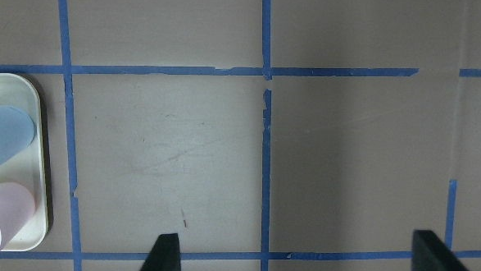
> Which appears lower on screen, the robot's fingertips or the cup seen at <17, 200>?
the robot's fingertips
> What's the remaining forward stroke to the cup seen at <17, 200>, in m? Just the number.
0.28
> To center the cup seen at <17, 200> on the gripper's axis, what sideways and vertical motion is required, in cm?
left: 30 and down: 9
